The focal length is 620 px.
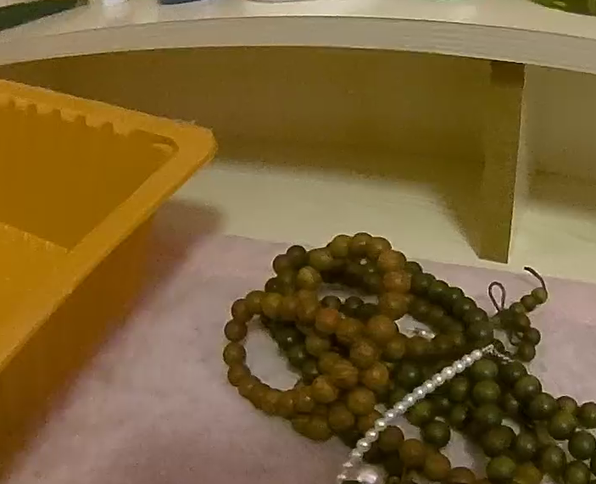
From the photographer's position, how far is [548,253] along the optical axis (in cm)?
25.5

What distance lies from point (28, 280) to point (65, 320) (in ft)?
0.254

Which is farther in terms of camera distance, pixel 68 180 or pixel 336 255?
pixel 68 180

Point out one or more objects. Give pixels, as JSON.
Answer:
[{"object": "thin white pearl strand", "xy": [429, 385]}]

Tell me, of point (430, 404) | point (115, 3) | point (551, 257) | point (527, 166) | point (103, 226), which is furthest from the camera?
point (115, 3)

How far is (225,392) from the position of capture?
206 millimetres

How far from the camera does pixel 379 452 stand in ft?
0.558

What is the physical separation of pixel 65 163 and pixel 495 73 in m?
0.182

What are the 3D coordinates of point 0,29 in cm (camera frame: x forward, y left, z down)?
(34.9, 18.7, -13.6)

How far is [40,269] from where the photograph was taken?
27.6cm

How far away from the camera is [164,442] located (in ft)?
0.623

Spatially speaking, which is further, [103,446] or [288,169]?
[288,169]

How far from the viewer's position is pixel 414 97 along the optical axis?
329 millimetres

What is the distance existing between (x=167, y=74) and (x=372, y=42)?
19.0cm

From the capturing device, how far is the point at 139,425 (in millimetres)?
198

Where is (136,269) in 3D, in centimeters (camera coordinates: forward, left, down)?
(24.8, 6.5, 0.9)

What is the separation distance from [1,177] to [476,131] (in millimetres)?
241

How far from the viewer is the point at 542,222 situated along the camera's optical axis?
0.903ft
